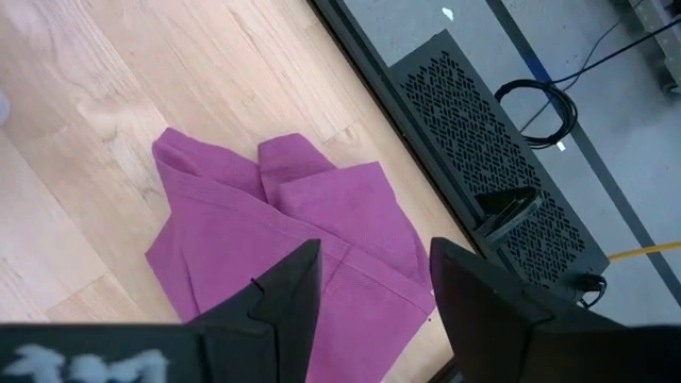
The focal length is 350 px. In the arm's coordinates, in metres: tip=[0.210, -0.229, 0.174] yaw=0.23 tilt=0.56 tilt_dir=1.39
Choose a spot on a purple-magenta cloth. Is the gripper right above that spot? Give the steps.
Purple-magenta cloth: at (288, 234)
Where the gripper would land: (301, 248)
Gap right in the picture ≈ -0.014 m
Gap up in the picture ≈ 0.010 m
Picture right, in the arm's axes = (cos(yaw), sin(yaw)) = (cos(0.23), sin(0.23)) = (0.974, 0.228)
Picture up, in the arm's axes = (-sin(yaw), cos(yaw)) = (-0.228, 0.974)
Move = gap right · picture right + gap up · picture up = -0.014 · (0.974, 0.228) + 0.010 · (-0.228, 0.974) = (-0.016, 0.007) m
Target = tip + move = (0.210, -0.229) + (-0.016, 0.007) = (0.194, -0.222) m
Distance to move = √((-0.016)² + 0.007²) = 0.017 m
Lined up (within 0.02 m)? 0.017 < 0.02, so yes
